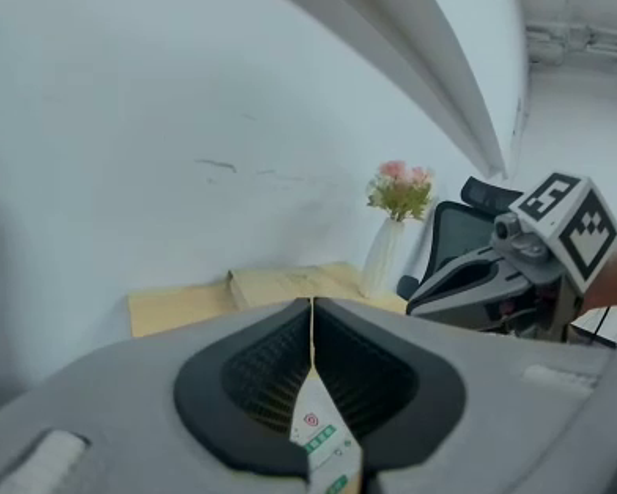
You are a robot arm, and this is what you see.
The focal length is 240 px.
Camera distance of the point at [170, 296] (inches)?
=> Approx. 17.0 in
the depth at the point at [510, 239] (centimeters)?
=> Approx. 18.0 cm
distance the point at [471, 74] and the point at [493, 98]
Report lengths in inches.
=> Approx. 17.7 in
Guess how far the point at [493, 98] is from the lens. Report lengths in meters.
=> Approx. 0.836 m
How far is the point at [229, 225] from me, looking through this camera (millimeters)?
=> Approx. 470 mm
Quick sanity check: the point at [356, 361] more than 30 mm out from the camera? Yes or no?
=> Yes
